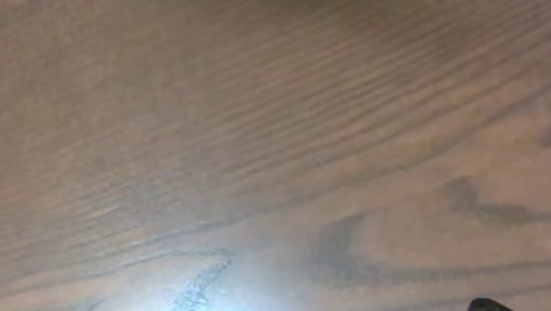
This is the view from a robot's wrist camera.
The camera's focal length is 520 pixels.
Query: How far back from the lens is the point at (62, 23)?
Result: 28.7 cm from the camera.
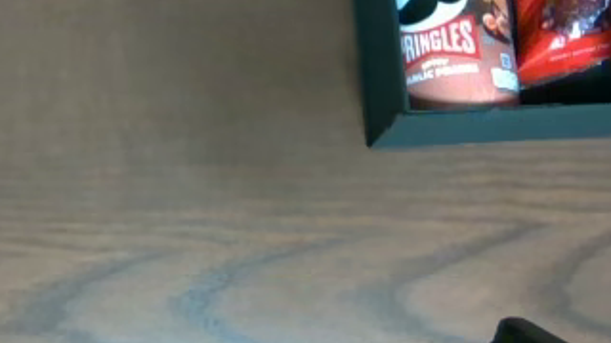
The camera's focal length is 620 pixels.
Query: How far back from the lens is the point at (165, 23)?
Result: 39.8 cm from the camera.
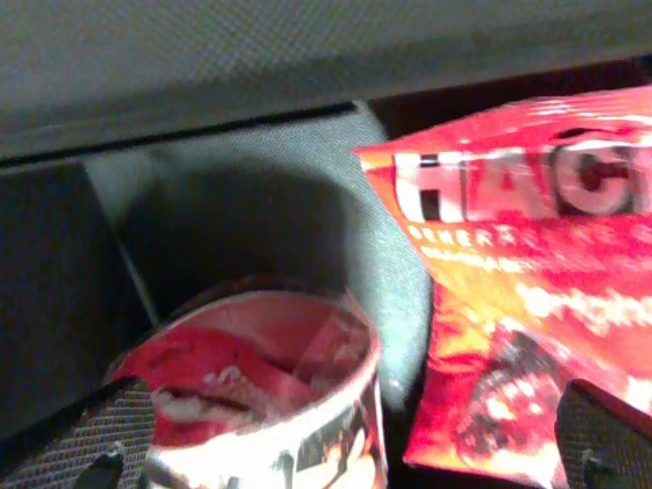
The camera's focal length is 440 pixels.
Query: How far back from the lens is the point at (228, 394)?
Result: 10.7 cm from the camera.
